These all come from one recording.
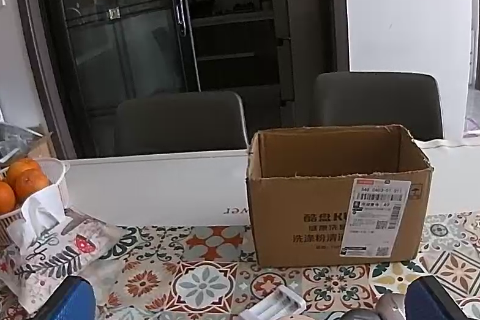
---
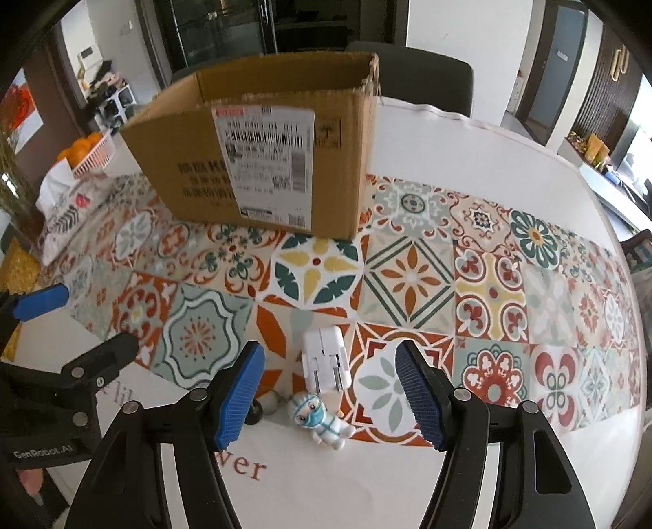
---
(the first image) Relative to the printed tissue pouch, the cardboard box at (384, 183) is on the right in the image.
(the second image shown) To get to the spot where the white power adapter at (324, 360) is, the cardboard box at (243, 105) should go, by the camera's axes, 5.4cm right, 16.6cm down and 2.5cm forward.
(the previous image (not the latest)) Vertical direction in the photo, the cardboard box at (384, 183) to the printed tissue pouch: down.
